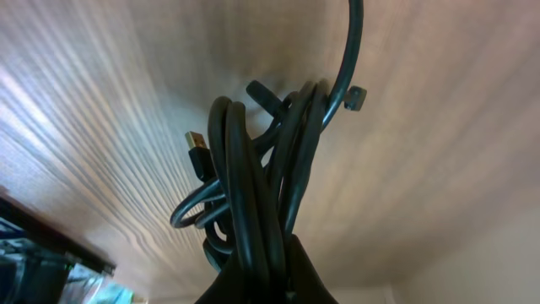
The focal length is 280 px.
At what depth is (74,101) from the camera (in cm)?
21.3

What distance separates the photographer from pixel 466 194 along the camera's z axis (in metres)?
0.404

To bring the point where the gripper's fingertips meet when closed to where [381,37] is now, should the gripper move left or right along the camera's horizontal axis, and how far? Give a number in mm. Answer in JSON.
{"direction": "right", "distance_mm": 79}

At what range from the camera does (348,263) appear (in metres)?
0.656

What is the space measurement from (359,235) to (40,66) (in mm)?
501

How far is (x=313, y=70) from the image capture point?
0.207m

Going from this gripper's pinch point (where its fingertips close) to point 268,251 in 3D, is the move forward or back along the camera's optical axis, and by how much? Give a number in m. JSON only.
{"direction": "back", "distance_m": 0.030}

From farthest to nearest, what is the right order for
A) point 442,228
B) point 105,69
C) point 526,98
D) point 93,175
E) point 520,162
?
point 442,228
point 520,162
point 93,175
point 526,98
point 105,69

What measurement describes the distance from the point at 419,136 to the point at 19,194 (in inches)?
17.67

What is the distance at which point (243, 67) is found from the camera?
0.657ft

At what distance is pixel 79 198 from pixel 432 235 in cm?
60.3

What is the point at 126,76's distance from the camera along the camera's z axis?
0.198m

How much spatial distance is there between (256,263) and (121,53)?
0.594 ft

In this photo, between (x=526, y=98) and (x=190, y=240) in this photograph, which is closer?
(x=526, y=98)

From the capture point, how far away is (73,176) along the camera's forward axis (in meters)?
0.290

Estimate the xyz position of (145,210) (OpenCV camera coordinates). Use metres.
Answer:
(-0.167, 0.077, 0.364)

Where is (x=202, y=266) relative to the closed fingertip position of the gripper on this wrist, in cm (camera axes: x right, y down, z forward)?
(-14.5, 20.9, 48.7)

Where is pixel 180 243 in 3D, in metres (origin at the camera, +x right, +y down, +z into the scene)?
(-0.154, 0.156, 0.470)

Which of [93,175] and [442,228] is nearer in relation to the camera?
[93,175]

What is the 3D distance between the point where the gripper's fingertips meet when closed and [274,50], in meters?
0.142

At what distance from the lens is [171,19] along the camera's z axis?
168 millimetres

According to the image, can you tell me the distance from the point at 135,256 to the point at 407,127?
499 mm

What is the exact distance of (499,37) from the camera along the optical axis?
19.7cm

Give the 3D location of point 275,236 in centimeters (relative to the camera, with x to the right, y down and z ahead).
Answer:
(0.1, 2.0, 6.7)

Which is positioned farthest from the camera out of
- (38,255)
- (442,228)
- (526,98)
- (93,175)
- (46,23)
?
(442,228)

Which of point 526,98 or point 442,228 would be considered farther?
point 442,228

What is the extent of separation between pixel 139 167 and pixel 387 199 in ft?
1.087
